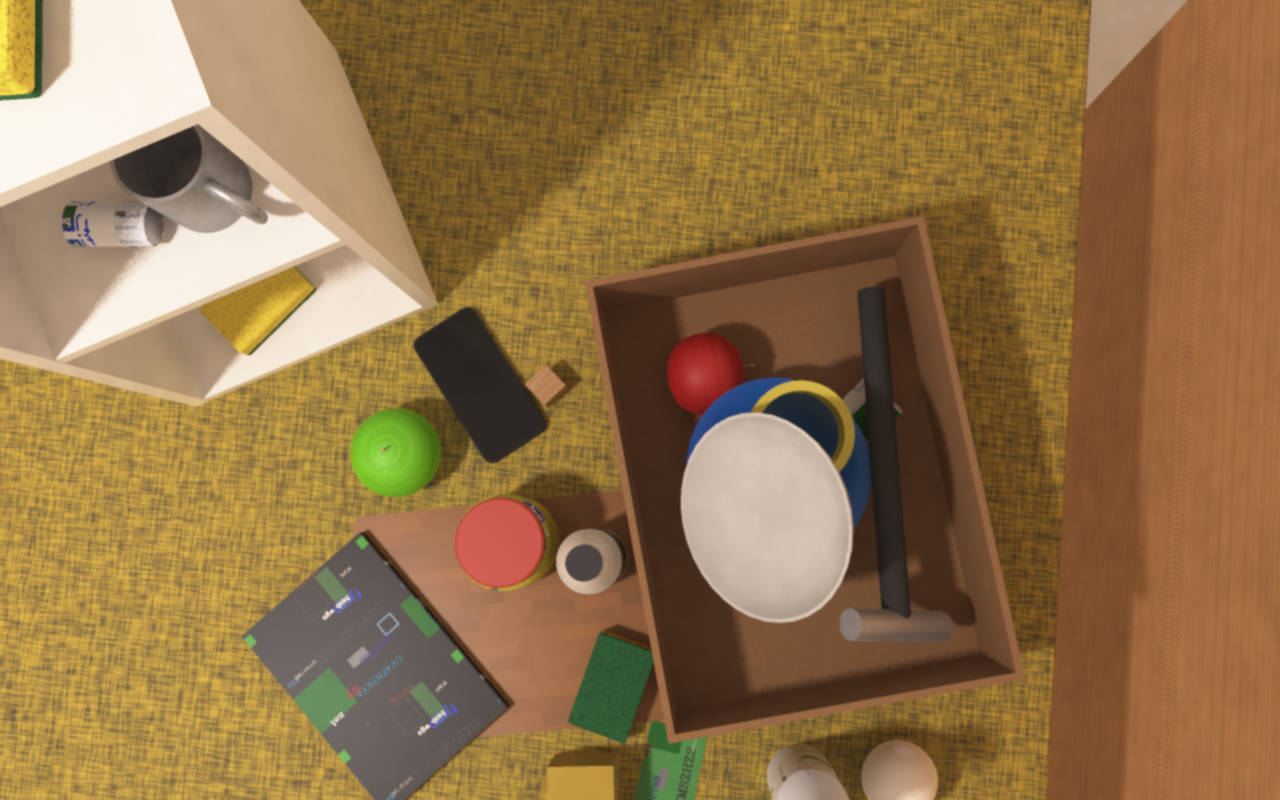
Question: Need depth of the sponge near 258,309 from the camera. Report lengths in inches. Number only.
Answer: 43.2

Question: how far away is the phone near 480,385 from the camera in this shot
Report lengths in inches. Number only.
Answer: 43.7

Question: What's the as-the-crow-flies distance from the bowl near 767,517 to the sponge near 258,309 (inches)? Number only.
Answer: 20.6

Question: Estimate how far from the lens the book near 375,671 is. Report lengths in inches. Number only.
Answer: 42.5

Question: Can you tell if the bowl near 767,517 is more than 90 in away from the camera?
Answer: no

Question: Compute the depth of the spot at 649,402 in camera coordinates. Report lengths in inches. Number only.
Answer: 43.5

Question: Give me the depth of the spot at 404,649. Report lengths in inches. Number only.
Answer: 42.5

